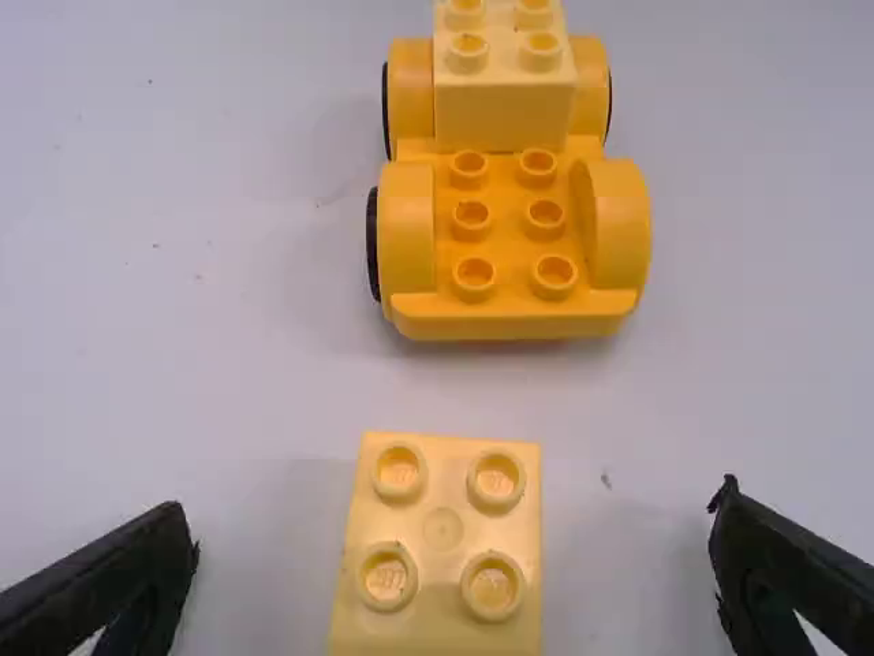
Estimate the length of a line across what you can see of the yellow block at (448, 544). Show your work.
Real size ≈ 3.1 cm
Endpoints: (344, 544), (540, 544)
Apparent size = 540 - 344 = 196 px
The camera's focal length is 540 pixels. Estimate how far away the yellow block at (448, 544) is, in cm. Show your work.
Depth = focal length · real size / apparent size = 540 · 3.1 / 196 = 8.5 cm
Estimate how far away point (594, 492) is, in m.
0.110
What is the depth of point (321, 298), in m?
0.135
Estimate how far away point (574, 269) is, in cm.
10.9
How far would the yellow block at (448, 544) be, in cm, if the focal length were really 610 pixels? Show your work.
Depth = focal length · real size / apparent size = 610 · 3.1 / 196 = 9.6 cm
